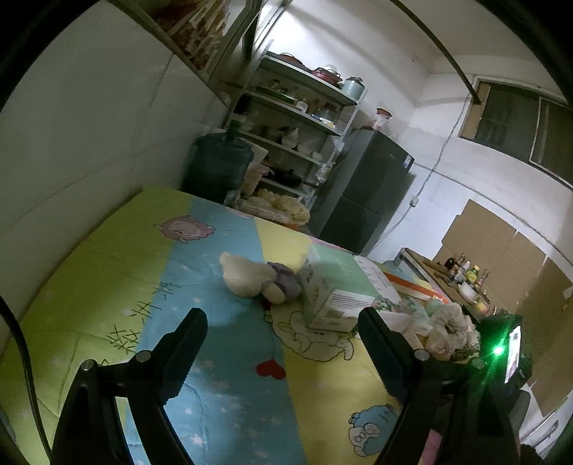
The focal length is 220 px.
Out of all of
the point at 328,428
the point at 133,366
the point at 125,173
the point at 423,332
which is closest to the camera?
the point at 133,366

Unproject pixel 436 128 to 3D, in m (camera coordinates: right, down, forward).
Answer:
(1.670, -1.339, 1.708)

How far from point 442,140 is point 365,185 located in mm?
1083

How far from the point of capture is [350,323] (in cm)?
24.2

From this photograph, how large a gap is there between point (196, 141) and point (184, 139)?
0.26 m

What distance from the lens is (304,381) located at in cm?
17.4

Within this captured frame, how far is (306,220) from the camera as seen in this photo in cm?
136.4

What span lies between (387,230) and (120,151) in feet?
7.92

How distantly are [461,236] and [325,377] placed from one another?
6.027ft

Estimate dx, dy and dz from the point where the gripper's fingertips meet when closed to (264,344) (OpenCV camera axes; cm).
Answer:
(-1.9, 5.5, 6.4)

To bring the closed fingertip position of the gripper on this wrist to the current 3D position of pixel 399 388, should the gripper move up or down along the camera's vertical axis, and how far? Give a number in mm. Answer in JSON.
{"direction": "down", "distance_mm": 19}

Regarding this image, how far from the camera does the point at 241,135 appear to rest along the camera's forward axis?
1.71 metres

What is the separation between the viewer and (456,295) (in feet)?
3.22

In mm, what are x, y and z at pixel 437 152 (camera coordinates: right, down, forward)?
(1578, -1014, 1702)

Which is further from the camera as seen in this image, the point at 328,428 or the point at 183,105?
the point at 183,105

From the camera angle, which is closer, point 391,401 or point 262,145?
point 391,401

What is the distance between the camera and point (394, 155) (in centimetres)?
172.6

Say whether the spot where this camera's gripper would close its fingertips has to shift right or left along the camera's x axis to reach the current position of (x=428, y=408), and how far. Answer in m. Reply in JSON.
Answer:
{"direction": "right", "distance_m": 0.045}

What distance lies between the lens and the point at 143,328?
5.73 inches

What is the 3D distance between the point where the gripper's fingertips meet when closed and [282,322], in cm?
10.9

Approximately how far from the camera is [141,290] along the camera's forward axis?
6.90 inches

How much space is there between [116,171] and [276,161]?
196.5 centimetres

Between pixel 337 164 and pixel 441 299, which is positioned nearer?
pixel 441 299

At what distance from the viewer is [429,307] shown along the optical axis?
37.4 centimetres

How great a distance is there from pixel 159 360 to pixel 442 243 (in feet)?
6.73

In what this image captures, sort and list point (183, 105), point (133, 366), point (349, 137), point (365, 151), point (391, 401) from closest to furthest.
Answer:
1. point (133, 366)
2. point (391, 401)
3. point (183, 105)
4. point (365, 151)
5. point (349, 137)

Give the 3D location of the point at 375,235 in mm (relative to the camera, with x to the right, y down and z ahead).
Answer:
(1002, -156, 2291)
